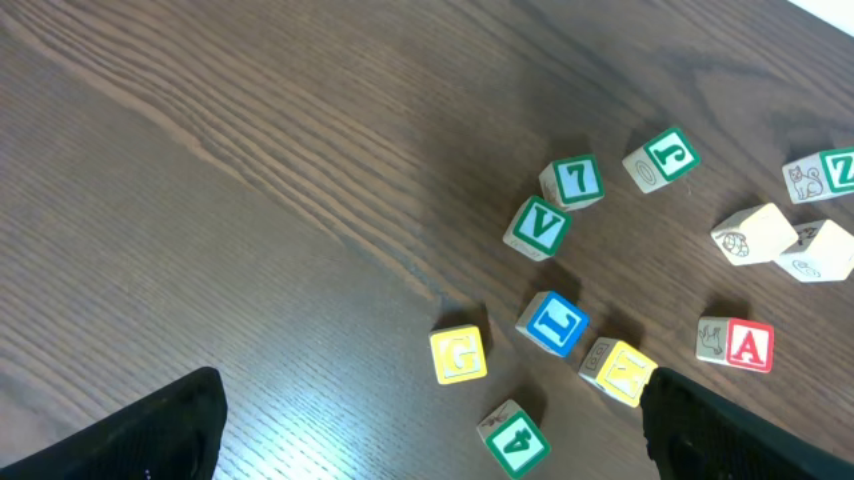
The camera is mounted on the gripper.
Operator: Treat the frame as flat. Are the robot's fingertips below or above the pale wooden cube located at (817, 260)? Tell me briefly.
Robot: The robot's fingertips appear below the pale wooden cube located at (817, 260) in the frame.
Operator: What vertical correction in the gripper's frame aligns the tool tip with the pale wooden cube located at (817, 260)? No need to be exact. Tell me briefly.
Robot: You'd move 6 centimeters down.
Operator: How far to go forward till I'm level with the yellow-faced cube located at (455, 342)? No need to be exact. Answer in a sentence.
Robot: The remaining forward travel before the fingers are even with the yellow-faced cube located at (455, 342) is 14 centimeters.
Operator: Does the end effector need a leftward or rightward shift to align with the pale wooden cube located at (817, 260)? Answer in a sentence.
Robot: To center on the pale wooden cube located at (817, 260), the arm must translate right.
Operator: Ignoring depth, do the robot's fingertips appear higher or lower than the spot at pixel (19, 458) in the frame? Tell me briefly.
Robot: In the frame, the robot's fingertips appear higher than the spot at pixel (19, 458).
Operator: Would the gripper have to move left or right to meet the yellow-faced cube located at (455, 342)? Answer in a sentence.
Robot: Aligning the TCP with the yellow-faced cube located at (455, 342) requires a shift to the right.
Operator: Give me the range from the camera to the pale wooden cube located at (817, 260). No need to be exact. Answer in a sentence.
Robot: In camera coordinates, the pale wooden cube located at (817, 260) has a depth of 28 centimeters.
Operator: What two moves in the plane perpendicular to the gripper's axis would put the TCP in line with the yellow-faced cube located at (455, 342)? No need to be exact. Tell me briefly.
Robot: You'd move 2 centimeters right and 10 centimeters down.
